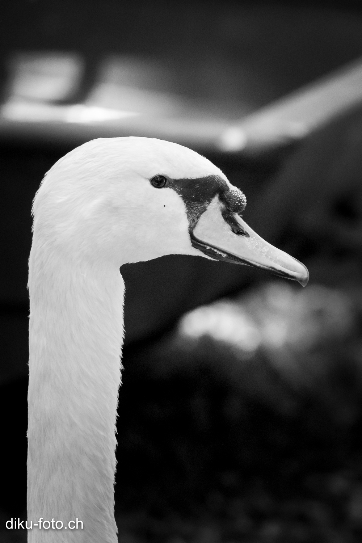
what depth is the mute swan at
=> 584 millimeters
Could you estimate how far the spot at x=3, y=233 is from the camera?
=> 666 millimeters
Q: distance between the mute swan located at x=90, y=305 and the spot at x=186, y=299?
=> 129 millimeters
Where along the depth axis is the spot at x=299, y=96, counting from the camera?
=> 714 millimeters
